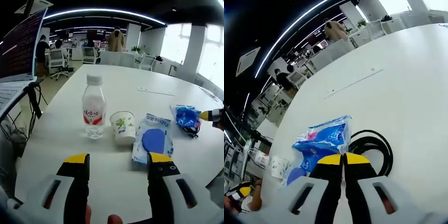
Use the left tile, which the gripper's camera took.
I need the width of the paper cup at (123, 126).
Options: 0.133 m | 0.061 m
0.061 m
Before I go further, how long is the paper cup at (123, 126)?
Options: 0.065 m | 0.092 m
0.092 m
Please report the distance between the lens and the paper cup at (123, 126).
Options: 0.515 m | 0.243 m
0.243 m
